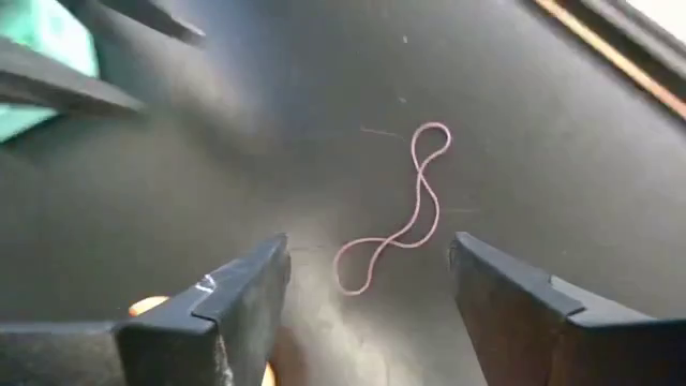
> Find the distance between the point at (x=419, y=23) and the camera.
27.8 centimetres
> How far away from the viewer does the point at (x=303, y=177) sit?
26.8 centimetres
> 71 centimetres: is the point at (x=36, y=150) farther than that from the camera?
no
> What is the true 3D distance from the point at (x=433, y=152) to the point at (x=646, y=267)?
14.7 centimetres
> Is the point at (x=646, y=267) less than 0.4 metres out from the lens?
yes
